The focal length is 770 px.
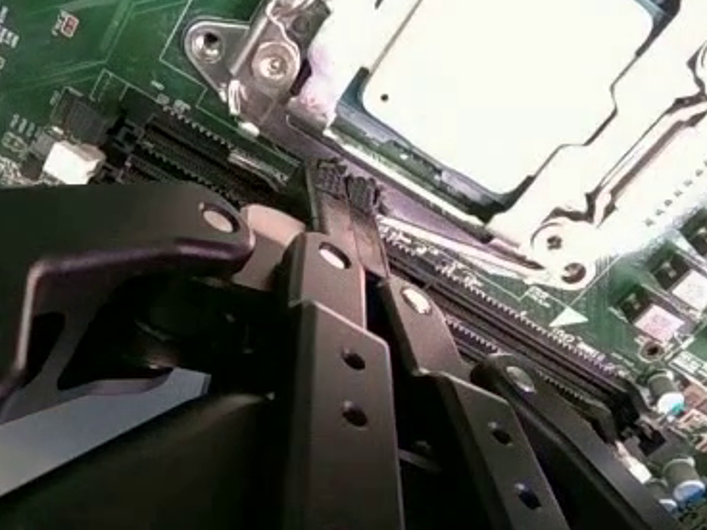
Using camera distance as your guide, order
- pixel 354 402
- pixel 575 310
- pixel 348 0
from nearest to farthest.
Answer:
1. pixel 354 402
2. pixel 348 0
3. pixel 575 310

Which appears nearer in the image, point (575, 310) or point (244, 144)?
point (244, 144)

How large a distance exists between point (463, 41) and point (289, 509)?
10.0 cm

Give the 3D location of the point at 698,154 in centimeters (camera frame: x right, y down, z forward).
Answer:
(6.9, -2.2, 16.4)

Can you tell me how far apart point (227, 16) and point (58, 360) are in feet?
0.262

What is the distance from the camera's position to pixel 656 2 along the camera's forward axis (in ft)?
0.479

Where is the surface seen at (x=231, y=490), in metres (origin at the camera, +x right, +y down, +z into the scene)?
(-0.013, 0.024, 0.077)

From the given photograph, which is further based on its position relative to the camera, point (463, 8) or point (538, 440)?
point (463, 8)

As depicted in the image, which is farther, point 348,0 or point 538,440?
point 348,0

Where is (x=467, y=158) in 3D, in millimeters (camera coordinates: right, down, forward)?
(22, -21, 155)

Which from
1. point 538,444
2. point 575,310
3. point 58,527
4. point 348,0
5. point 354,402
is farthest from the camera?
point 575,310

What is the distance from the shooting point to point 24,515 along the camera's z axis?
6.2 cm

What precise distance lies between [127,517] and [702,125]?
0.136m

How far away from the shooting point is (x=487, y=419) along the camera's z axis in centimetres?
10.3

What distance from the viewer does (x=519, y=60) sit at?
14.6 cm

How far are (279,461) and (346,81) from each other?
8.7 cm

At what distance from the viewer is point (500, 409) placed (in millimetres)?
108

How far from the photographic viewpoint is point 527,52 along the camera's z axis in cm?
14.5

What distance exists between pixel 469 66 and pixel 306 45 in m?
0.030

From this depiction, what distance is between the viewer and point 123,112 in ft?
0.469

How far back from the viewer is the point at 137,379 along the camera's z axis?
0.107 m

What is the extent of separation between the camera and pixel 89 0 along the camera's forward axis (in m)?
0.143

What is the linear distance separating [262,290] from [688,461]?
145 mm
